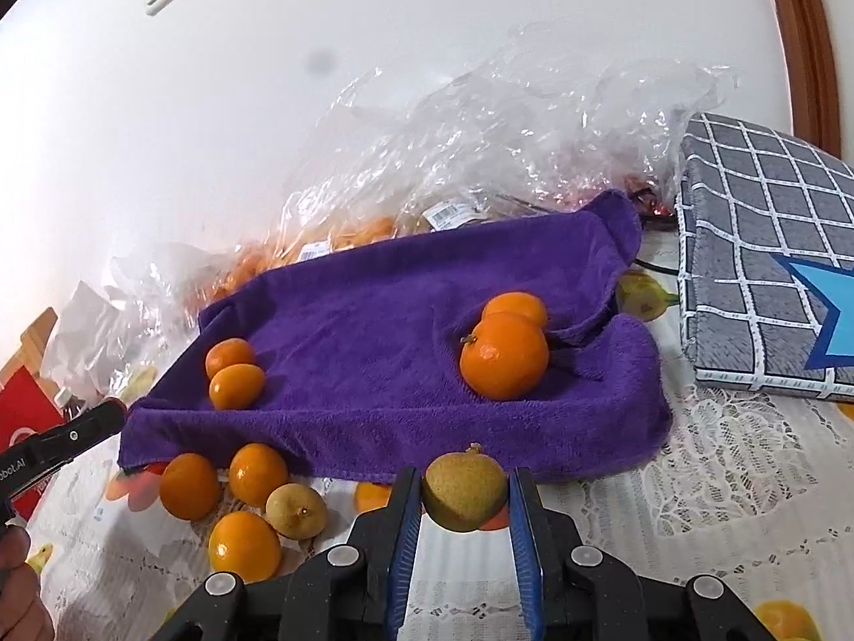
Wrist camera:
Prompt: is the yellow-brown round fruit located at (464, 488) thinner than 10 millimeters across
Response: No.

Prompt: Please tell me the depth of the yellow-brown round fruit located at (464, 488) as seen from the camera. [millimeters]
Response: 107

